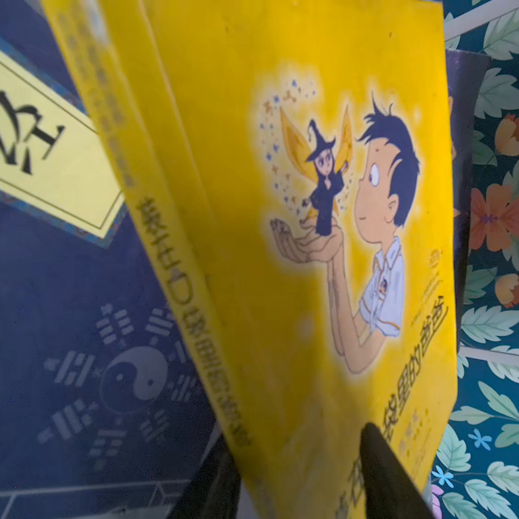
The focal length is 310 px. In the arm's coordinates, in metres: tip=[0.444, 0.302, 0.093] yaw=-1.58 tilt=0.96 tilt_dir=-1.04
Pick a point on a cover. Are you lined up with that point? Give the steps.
Cover: pixel (334, 437)
Spot straight below the gripper: (295, 439)
Error right in the image ≈ 0.010 m
Error up in the image ≈ -0.001 m
Image right, in the arm's axes = (cos(yaw), sin(yaw)) = (cos(-1.58), sin(-1.58)) = (-0.009, -1.000)
Image up, in the arm's axes = (-sin(yaw), cos(yaw)) = (1.000, -0.009)
Move = error right * image right + error up * image up = 0.010 * (-0.009, -1.000) + (-0.001) * (1.000, -0.009) = (-0.001, -0.010) m
Goal = tip + move = (0.444, 0.302) + (-0.001, -0.010) = (0.443, 0.292) m
Length of the move = sqrt((-0.001)^2 + (-0.010)^2) = 0.010 m
Lined up (within 0.02 m)? 0.010 < 0.02, so yes
